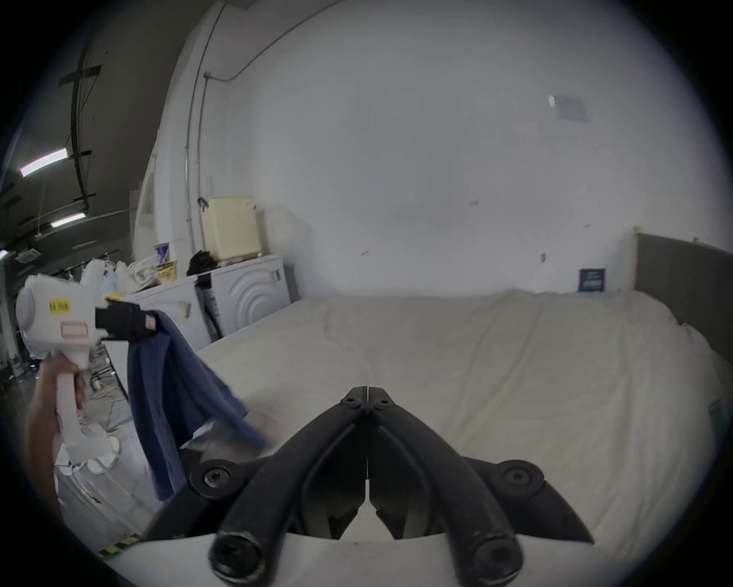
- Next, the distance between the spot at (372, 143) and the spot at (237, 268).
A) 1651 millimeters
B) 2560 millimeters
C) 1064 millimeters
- C)
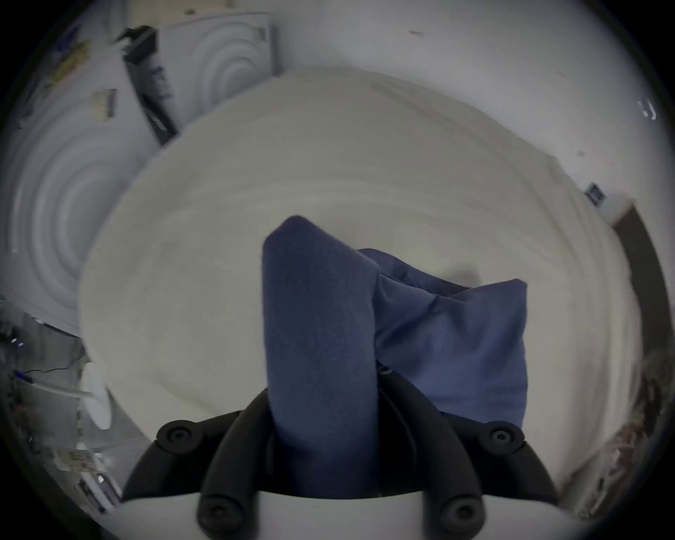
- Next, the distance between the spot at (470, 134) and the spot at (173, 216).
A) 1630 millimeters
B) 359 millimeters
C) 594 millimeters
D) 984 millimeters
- C)
